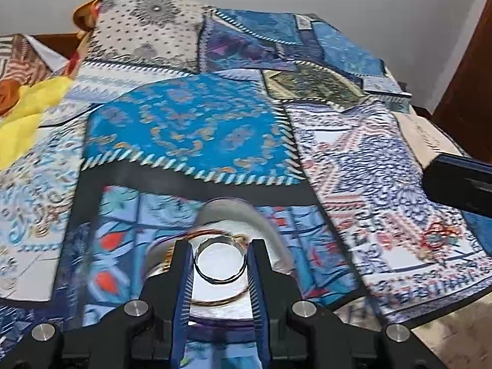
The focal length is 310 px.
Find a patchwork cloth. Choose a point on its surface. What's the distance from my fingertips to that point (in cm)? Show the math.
Where the fingertips would meet: at (221, 252), depth: about 13.1 cm
Patchwork cloth: at (205, 128), depth: about 33.0 cm
Ahead = object depth - fingertip depth = 33.0 - 13.1 = 19.9 cm
Right of the fingertips: about -1.7 cm
Down from the fingertips: about -8.2 cm
Distance = sqrt(ahead^2 + right^2 + down^2) = sqrt(19.9^2 + (-1.7)^2 + (-8.2)^2) = 21.6 cm
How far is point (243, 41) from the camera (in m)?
0.67
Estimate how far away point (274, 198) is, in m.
0.28
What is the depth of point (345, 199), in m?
0.26
